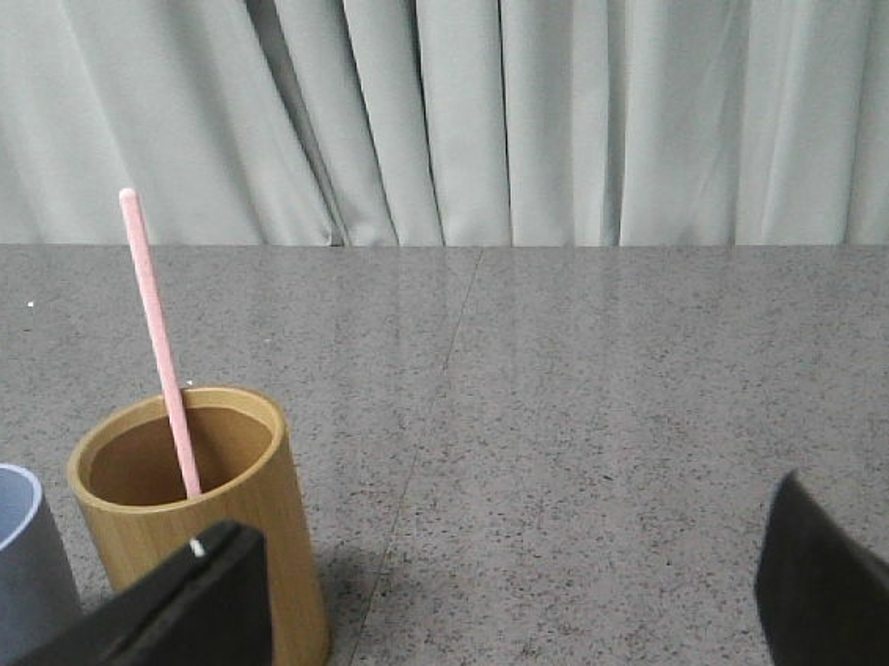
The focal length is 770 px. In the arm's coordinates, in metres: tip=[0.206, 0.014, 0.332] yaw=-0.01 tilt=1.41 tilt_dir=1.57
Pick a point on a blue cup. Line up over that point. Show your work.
Blue cup: at (35, 585)
Going straight down, the gripper lands: below the image
Gap right in the image ≈ -0.204 m
Gap up in the image ≈ 0.145 m
Image right, in the arm's axes = (cos(yaw), sin(yaw)) = (cos(-0.01), sin(-0.01)) = (1.000, -0.010)
Image up, in the arm's axes = (-sin(yaw), cos(yaw)) = (0.010, 1.000)
Move = gap right * image right + gap up * image up = -0.204 * (1.000, -0.010) + 0.145 * (0.010, 1.000) = (-0.203, 0.147) m
Target = tip + move = (0.206, 0.014) + (-0.203, 0.147) = (0.003, 0.161) m
Distance to move = sqrt((-0.203)^2 + 0.147^2) = 0.251 m
Lined up to begin with (within 0.02 m)? 0.251 >= 0.02, so no
